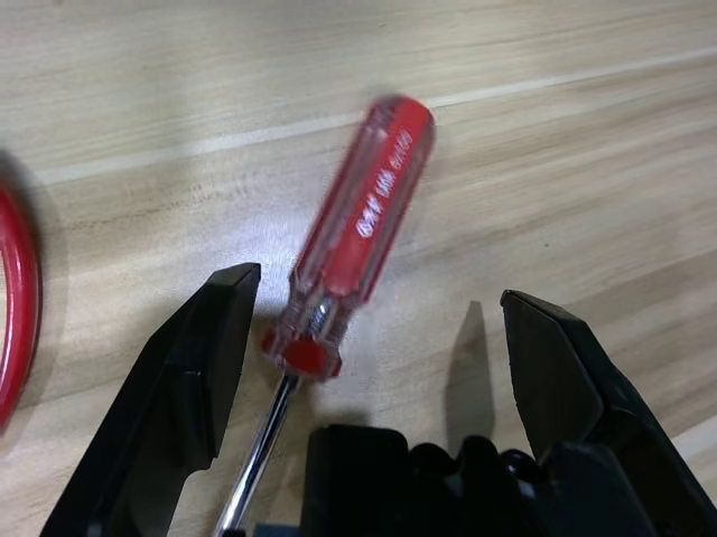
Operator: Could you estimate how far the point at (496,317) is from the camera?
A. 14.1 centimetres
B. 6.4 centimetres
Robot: A.
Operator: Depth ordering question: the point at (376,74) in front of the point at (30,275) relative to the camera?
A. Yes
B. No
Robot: B.
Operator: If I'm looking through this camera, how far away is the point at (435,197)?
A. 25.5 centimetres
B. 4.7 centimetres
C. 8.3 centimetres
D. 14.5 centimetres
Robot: D.
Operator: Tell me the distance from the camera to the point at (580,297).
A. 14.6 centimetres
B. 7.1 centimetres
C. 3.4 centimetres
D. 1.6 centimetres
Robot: A.
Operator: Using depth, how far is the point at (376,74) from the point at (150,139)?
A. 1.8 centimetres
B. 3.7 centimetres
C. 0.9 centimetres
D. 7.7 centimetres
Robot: D.
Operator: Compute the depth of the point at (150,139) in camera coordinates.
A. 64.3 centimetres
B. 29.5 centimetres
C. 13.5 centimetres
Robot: C.
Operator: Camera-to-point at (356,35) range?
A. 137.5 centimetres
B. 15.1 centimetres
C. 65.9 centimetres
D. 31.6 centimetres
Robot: B.
